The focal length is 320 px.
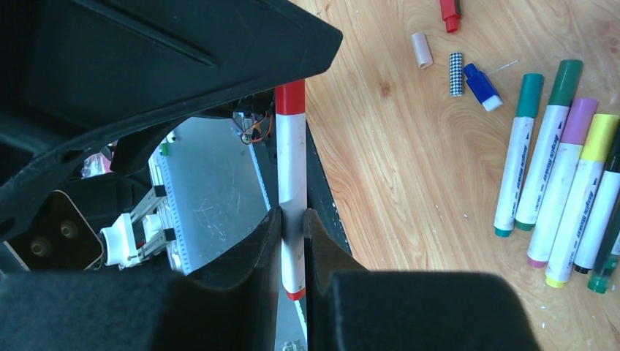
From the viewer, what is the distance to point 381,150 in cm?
32.8

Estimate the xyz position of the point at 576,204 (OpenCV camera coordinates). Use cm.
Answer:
(18.2, 2.1, 21.0)

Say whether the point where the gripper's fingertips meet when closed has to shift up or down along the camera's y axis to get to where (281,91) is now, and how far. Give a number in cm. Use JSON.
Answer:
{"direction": "up", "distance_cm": 5.3}

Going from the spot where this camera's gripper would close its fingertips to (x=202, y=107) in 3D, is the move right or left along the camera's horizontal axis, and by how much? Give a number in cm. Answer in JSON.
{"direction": "left", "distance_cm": 2.5}

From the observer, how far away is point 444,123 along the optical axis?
279 mm

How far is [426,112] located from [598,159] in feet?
0.418

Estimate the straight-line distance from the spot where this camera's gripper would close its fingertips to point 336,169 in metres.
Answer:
0.230

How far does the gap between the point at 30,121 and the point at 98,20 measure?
33 millimetres

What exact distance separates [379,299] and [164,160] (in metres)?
0.812

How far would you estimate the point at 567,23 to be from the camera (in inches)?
8.42

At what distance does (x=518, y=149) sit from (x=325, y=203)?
215 mm

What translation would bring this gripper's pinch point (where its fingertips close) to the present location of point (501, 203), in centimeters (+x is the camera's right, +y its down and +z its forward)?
(15.7, 0.4, 9.3)

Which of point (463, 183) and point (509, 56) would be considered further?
point (463, 183)

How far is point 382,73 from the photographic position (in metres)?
0.320

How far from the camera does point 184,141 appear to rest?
0.672m

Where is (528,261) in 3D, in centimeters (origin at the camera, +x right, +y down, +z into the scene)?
(16.6, 6.6, 23.3)

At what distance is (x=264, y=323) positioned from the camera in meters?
0.081

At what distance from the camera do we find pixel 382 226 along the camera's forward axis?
333mm

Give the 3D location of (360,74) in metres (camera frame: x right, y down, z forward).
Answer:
(0.058, -0.107, 0.340)

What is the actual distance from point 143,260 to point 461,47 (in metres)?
0.959

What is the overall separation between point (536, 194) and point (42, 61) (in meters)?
0.280

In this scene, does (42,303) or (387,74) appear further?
(387,74)

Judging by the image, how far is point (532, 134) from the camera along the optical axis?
0.760 feet

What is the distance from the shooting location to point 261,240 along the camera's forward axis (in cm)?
10.1

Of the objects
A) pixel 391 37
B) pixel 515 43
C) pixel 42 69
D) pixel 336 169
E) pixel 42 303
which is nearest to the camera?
pixel 42 303

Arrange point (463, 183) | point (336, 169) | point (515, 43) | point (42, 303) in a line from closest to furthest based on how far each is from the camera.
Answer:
point (42, 303)
point (515, 43)
point (463, 183)
point (336, 169)
